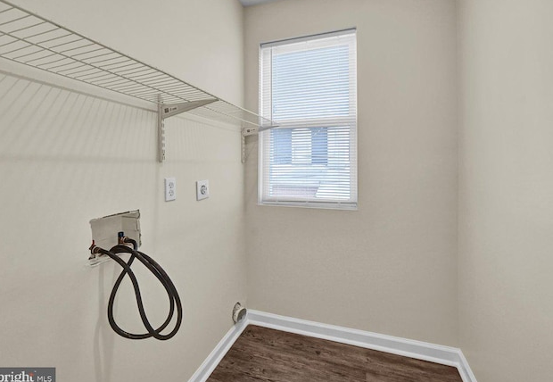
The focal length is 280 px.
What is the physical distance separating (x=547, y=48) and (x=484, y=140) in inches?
20.7

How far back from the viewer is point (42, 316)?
0.84m

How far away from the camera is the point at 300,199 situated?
6.79ft

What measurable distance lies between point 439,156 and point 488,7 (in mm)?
785

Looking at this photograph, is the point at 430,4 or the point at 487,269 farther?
the point at 430,4

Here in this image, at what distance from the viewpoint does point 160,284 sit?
4.35 feet

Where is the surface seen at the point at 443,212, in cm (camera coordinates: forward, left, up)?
(175, -106, -14)

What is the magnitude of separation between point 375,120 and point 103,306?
181 cm

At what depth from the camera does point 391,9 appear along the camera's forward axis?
181cm

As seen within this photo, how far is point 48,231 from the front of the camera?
2.82 feet

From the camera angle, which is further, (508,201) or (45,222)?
(508,201)

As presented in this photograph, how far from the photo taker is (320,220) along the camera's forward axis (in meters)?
2.02

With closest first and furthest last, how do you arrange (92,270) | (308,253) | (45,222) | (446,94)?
1. (45,222)
2. (92,270)
3. (446,94)
4. (308,253)

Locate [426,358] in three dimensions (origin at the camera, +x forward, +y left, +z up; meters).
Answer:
(1.81, -0.98, -1.09)

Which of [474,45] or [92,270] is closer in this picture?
[92,270]

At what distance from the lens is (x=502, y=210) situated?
1.18 m

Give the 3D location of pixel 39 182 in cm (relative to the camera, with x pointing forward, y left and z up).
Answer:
(83, 71, 3)

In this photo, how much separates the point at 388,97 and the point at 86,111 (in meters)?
1.68

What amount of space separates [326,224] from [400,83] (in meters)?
1.07

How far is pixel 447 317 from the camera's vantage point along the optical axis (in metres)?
1.78

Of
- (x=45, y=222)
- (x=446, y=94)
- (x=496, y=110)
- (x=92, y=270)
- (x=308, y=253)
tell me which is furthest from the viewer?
(x=308, y=253)

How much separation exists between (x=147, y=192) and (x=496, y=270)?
1606mm

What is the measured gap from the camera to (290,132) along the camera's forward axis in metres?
2.08
